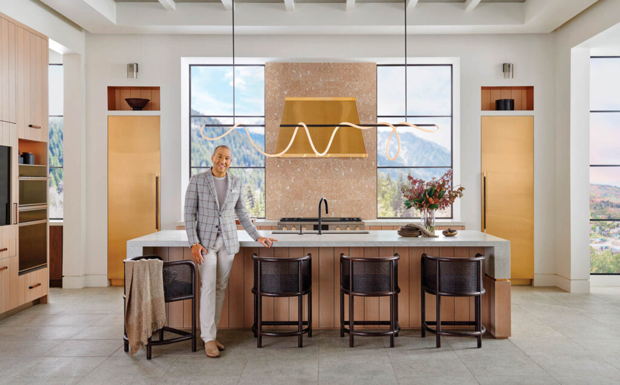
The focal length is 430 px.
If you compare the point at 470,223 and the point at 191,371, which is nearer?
the point at 191,371

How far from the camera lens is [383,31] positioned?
5711mm

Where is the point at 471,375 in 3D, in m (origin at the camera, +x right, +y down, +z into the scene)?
(1.11, 1.25, 2.96)

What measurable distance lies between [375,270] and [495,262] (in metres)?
1.09

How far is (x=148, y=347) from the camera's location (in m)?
3.28

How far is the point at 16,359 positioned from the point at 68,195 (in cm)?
287

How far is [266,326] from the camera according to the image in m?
3.93

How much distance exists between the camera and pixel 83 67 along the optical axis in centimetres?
575

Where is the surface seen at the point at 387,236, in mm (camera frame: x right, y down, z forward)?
(711, 402, 3982)

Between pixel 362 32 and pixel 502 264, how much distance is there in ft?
11.7

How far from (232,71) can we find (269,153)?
141 cm

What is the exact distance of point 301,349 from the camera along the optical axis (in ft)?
11.4

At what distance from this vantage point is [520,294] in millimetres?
5352

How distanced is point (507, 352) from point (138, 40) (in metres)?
5.65

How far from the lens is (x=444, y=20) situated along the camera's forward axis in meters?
5.53

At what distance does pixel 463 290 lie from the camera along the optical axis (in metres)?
3.42

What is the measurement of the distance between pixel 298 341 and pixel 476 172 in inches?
142

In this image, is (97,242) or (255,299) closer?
(255,299)

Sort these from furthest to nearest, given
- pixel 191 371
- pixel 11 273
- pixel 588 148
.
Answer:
pixel 588 148, pixel 11 273, pixel 191 371

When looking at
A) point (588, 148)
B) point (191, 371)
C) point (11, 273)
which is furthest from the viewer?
point (588, 148)

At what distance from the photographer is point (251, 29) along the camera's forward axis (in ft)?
18.4

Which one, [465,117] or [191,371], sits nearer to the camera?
[191,371]

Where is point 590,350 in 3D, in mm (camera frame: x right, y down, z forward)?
(2235, 1258, 3441)
